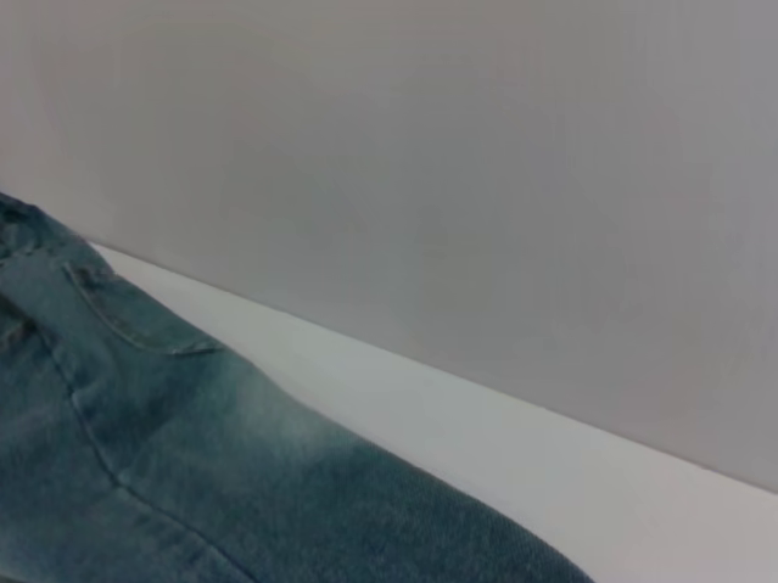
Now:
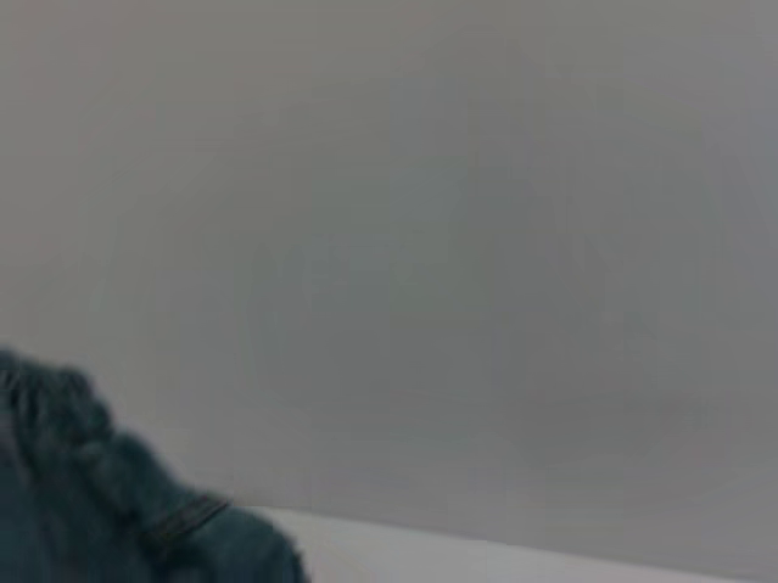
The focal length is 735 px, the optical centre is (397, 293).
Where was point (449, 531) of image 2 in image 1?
[356, 334]
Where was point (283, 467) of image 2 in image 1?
[235, 260]
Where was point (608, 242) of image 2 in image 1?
[505, 124]
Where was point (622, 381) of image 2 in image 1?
[499, 241]
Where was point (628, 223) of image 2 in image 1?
[523, 111]
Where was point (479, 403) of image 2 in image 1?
[391, 237]
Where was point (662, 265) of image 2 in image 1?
[542, 152]
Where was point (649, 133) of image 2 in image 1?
[550, 36]
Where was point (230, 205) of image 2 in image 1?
[212, 21]
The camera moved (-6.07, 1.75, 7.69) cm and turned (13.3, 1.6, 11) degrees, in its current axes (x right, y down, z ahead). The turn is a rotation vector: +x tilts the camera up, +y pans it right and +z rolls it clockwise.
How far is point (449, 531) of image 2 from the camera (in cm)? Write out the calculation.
Match in image 1: (356, 334)
Lens distortion: small
Corrected for the turn = (356, 334) rotated by (-13.3, -1.6, -11) degrees = (359, 519)
Parallax in x = 359 - 449 = -90 px
Pixels from centre = 359 - 397 = -38 px
Depth = (focal length * move right - pixels from centre * move ahead) / parallax = (735 * (-6.07) - (-38) * 7.69) / (-90) = (-4461.45 - (-292.22)) / (-90) = -4169.23 / (-90) = 46.3 cm
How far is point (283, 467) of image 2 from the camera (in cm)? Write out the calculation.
Match in image 1: (235, 260)
Lens distortion: small
Corrected for the turn = (235, 260) rotated by (-13.3, -1.6, -11) degrees = (223, 466)
Parallax in x = 223 - 283 = -60 px
Pixels from centre = 223 - 397 = -174 px
Depth = (focal length * move right - pixels from centre * move ahead) / parallax = (735 * (-6.07) - (-174) * 7.69) / (-60) = (-4461.45 - (-1338.06)) / (-60) = -3123.39 / (-60) = 52.1 cm
